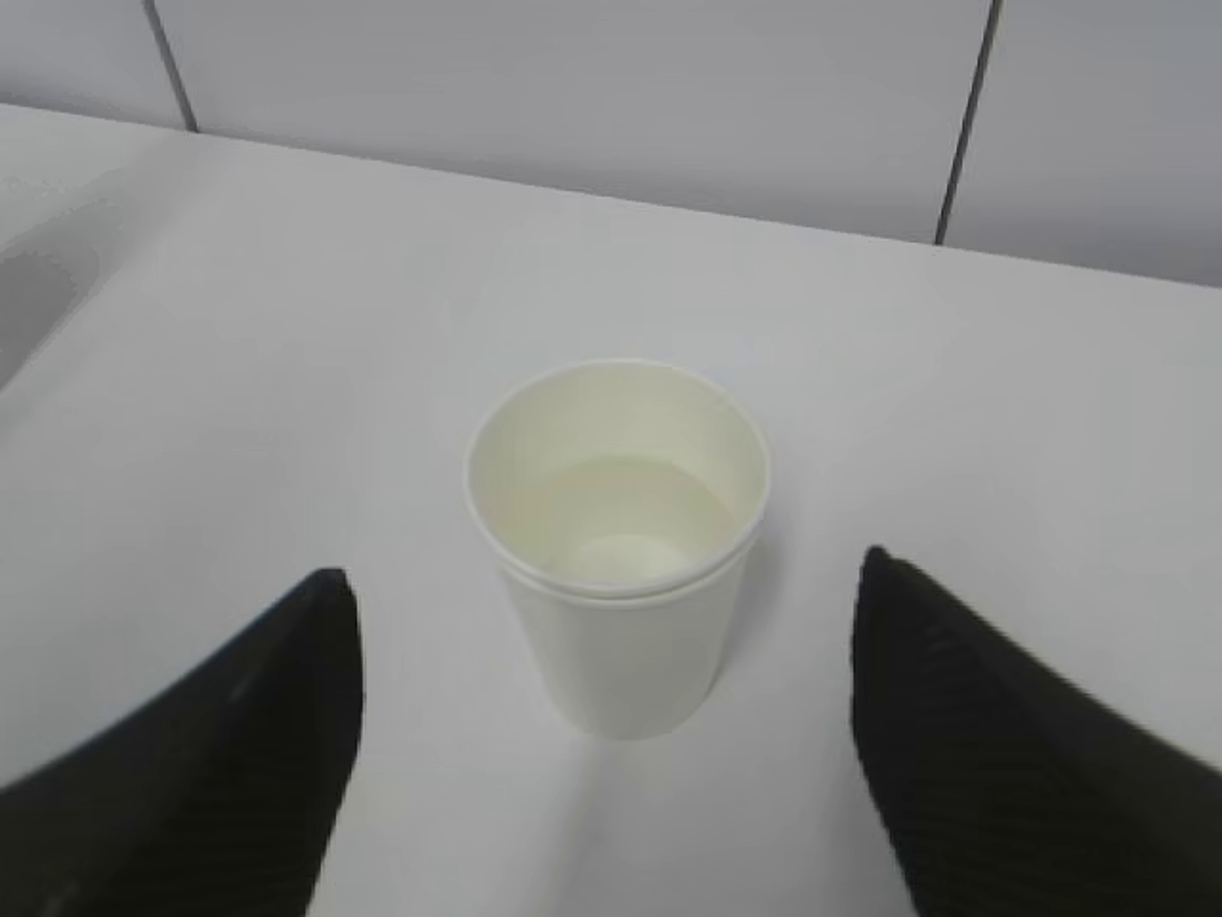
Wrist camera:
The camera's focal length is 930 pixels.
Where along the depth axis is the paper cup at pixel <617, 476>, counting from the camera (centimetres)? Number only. 28.0
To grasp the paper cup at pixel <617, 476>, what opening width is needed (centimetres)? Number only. 6.7
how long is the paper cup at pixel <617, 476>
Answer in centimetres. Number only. 10.0
